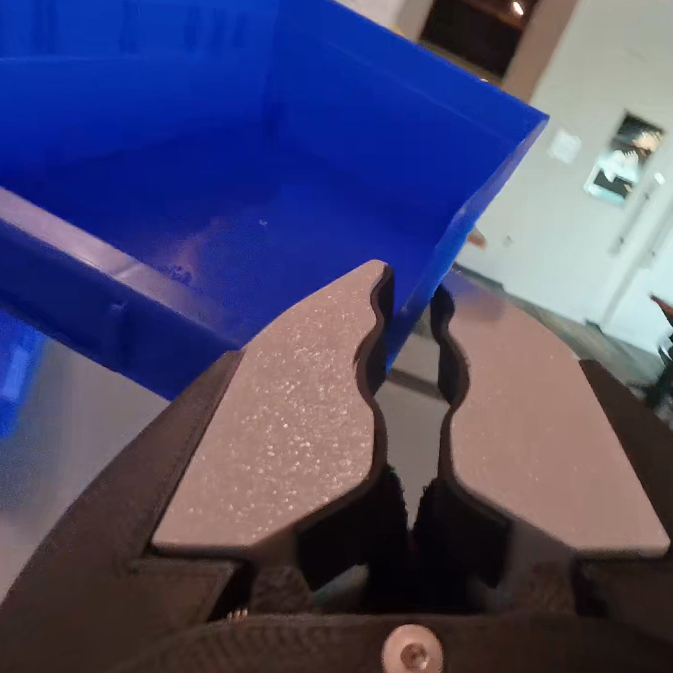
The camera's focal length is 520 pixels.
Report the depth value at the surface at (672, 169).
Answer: It's 4.256 meters away.
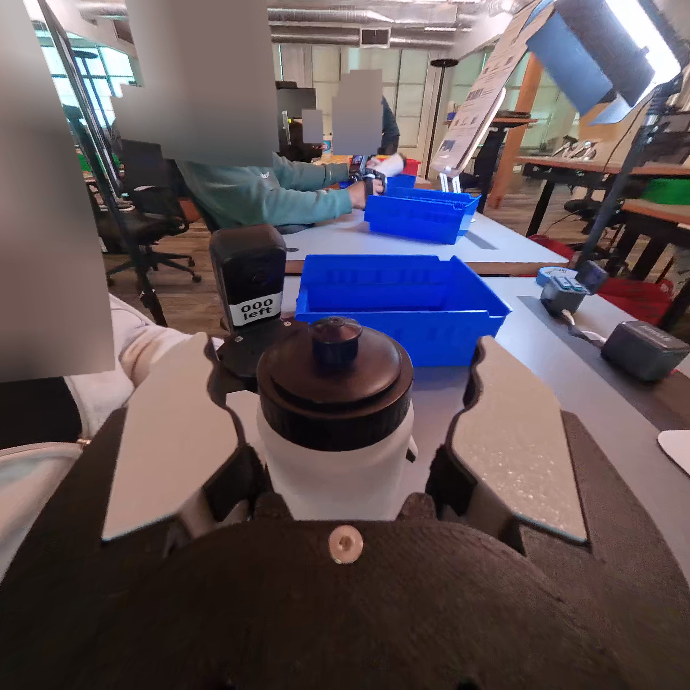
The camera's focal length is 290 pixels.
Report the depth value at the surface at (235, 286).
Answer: It's 0.186 meters away.
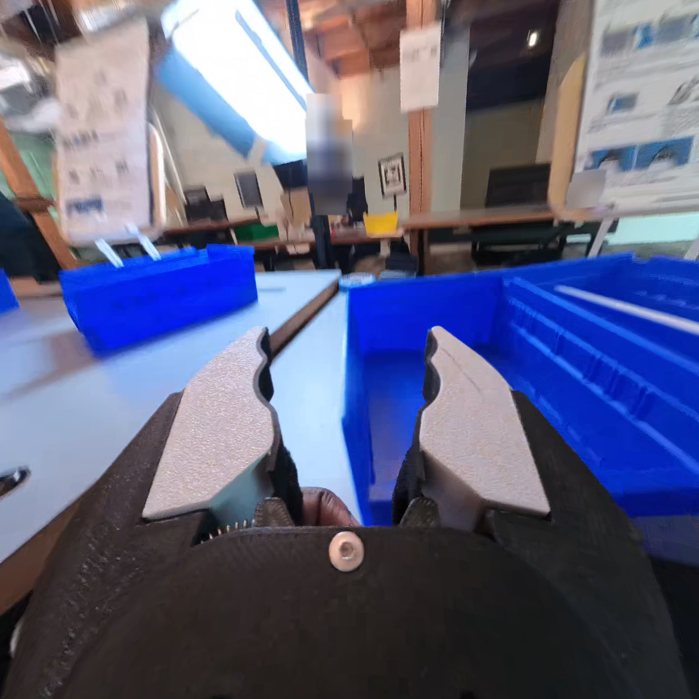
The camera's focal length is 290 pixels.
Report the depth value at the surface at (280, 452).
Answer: It's 0.076 meters away.
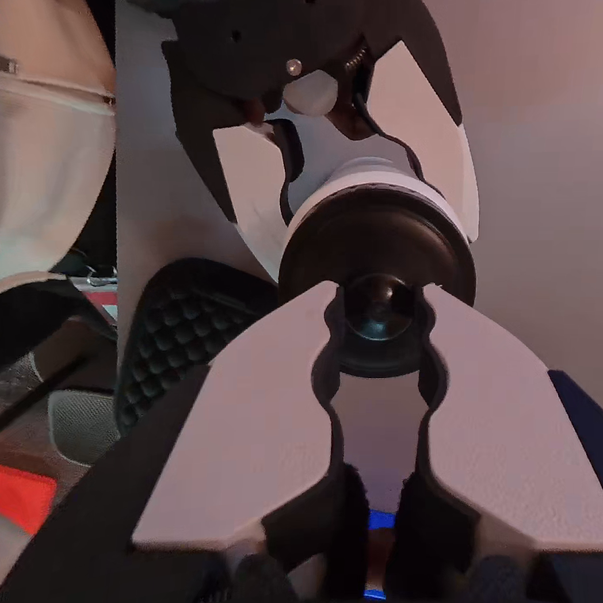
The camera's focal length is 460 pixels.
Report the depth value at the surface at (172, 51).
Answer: It's 0.193 meters away.
